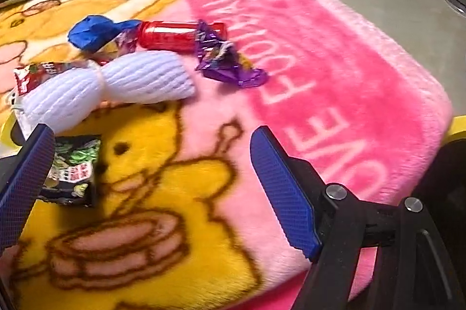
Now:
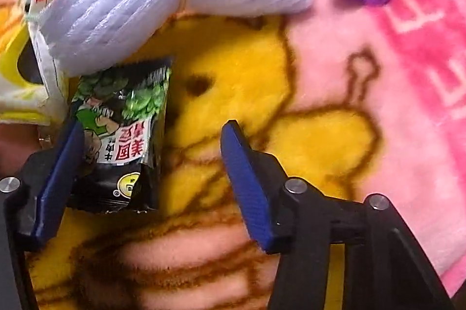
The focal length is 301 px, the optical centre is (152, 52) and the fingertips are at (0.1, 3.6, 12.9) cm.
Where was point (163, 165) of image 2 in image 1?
[98, 193]
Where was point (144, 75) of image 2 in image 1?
[82, 143]
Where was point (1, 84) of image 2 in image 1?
[1, 148]
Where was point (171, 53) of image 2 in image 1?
[106, 129]
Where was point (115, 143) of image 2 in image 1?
[68, 172]
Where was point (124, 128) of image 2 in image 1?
[72, 166]
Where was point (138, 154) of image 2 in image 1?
[85, 176]
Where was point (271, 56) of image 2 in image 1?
[167, 128]
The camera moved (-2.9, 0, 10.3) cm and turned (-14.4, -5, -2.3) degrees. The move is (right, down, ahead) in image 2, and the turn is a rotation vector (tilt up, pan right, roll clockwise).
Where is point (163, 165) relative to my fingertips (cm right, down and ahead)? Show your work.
In image 1: (98, 193)
Lens distortion: too large to triangulate
Depth by eye ≈ 12.5 cm
Right of the camera ≈ 0.5 cm
Down from the camera ≈ 5.0 cm
From the fingertips = (right, down, depth) - fingertips = (0.5, 5.0, 12.5) - (0.1, 3.6, 12.9) = (0.4, 1.4, -0.4) cm
Would closing now pinch that exact spot? maybe
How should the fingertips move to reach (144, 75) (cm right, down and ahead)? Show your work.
In image 1: (82, 143)
Lens distortion: too large to triangulate
Depth by eye ≈ 14.3 cm
Right of the camera = (x - centre x) × depth / focal length = (144 - 152) × 14.3 / 301 = -0.4 cm
Down from the camera = (y - centre y) × depth / focal length = (75 - 52) × 14.3 / 301 = 1.1 cm
From the fingertips = (right, down, depth) - fingertips = (-0.4, 1.1, 14.3) - (0.1, 3.6, 12.9) = (-0.5, -2.5, 1.4) cm
Would closing now pinch that exact spot? no
